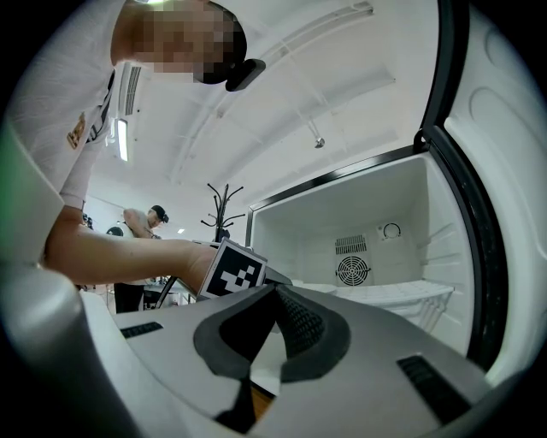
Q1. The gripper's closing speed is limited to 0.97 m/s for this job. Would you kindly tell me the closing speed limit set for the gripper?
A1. 0.97 m/s

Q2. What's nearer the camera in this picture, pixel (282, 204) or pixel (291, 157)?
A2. Pixel (282, 204) is closest.

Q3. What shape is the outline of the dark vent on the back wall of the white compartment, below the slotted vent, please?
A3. Round

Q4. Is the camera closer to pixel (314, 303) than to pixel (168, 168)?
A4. yes

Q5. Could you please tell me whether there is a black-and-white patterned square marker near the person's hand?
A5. Yes, there is a black-and-white square marker near the person's hand.

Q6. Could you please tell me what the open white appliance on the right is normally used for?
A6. It is normally used to keep food and drinks cold.

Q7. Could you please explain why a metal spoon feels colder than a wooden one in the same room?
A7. Metal conducts heat away from your hand faster than wood does.

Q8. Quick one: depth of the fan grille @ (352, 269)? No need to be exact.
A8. 0.4 meters or so.

